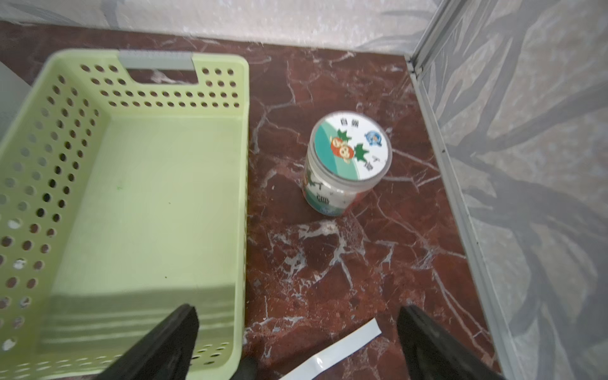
1. Looking at this photo, what's the depth of the surface at 536,247? Give it in centimeters.
About 25.9 cm from the camera.
2. Is the surface at 434,38 at a shallower depth than the surface at 519,15? Return a boolean.
False
3. From the camera's point of view, is the surface at 294,16 more than 70 cm away? Return a boolean.
False
4. How far into the scene is the surface at 81,103, counting from the camera? Give it in centimeters.
The depth is 25.9 cm.
5. Is distance camera to the surface at 305,297 smaller than 55 cm? Return a boolean.
True
6. What's the distance from my viewpoint to the surface at 197,67? Give it in centimeters.
Around 25.6 cm.
7. Measure how far the surface at 519,15 and the surface at 294,16 are from each other. Give it in centimeters.
Roughly 33.5 cm in a straight line.
8. Estimate the distance that separates the surface at 197,67 and the surface at 434,38. Give it in centimeters.
Best guess: 43.6 cm.
